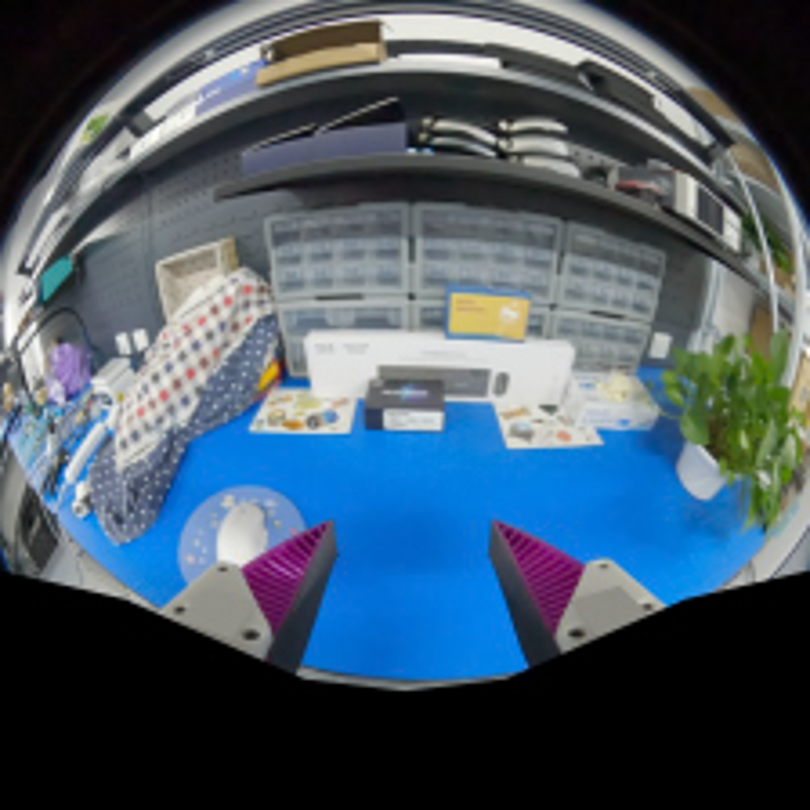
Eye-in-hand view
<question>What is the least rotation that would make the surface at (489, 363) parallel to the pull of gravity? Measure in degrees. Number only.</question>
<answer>2</answer>
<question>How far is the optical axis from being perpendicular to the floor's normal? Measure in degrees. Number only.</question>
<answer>37</answer>
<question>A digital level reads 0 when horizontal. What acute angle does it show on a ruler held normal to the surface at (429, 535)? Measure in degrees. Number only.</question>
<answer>90</answer>
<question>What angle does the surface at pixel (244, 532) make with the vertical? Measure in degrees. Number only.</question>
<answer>69</answer>
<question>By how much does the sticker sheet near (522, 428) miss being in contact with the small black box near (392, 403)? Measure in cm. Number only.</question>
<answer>11.0</answer>
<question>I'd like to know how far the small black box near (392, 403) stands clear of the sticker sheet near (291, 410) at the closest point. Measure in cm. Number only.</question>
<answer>3.3</answer>
